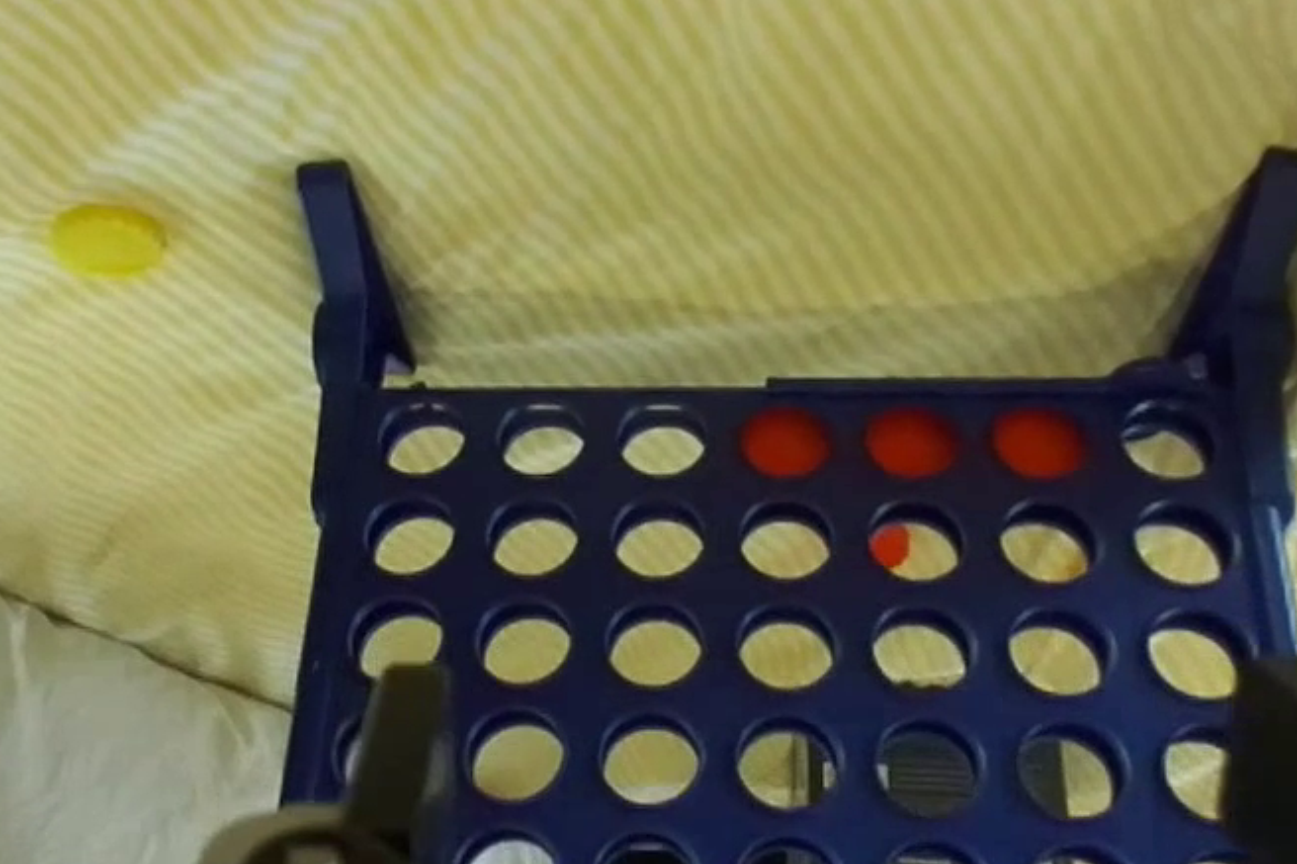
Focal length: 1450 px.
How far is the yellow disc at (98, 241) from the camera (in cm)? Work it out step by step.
Actual size ≈ 3.7 cm
Edges: (44, 241), (171, 241)
Size in pixels = 171 − 44 = 127 px
Distance from the camera = focal length × actual size / size in pixels = 1450 × 3.7 / 127 = 42.2 cm
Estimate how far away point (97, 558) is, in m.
0.59
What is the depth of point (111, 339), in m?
0.47
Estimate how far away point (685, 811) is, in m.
0.36
